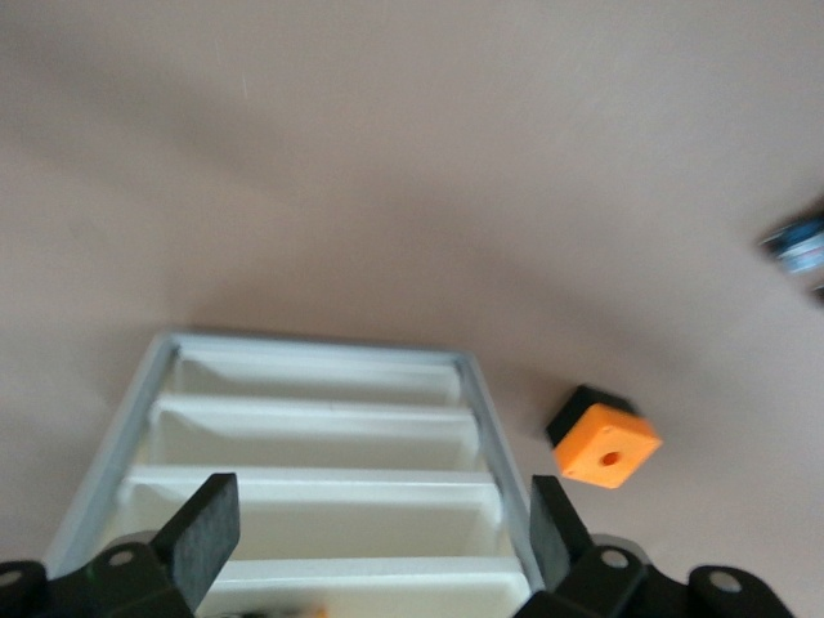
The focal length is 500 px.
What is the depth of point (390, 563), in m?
0.29
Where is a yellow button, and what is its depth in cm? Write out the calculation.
Location: (608, 444)
Opposite edges: (577, 479), (634, 415)
Size in pixels = √((634 - 577)² + (479 - 415)²) = 86 px
Actual size ≈ 8.9 cm
Depth = focal length · actual size / size in pixels = 500 · 8.9 / 86 = 51.7 cm
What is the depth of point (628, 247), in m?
0.44
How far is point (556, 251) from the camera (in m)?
0.44
